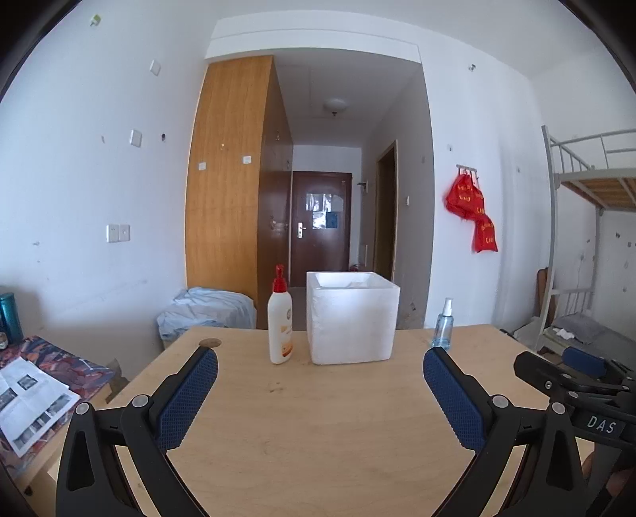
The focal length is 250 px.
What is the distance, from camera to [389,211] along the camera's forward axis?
9.699 ft

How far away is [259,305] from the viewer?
1851mm

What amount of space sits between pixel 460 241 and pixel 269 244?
1.644 meters

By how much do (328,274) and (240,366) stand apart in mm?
300

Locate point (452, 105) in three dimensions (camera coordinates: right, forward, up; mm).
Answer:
(1091, 1409, 1397)

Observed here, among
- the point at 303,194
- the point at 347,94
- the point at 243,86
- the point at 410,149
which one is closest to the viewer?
the point at 243,86

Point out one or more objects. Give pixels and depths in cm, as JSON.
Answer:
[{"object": "small blue spray bottle", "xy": [442, 324], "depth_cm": 51.6}, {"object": "wooden table", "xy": [318, 418], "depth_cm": 31.9}, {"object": "white foam box", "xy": [352, 318], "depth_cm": 45.9}]

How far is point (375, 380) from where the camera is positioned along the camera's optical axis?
16.46 inches

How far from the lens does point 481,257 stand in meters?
1.648

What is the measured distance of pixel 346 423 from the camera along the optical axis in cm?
30.8

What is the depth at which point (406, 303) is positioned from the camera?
211.1cm

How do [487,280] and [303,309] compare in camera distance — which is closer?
[487,280]

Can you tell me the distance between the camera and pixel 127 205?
0.955 m

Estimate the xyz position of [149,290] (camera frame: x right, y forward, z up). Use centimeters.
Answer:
(-102.4, 122.0, -8.3)

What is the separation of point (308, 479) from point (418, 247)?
1922 millimetres

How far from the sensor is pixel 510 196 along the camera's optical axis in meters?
1.560

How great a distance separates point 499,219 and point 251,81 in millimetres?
2320
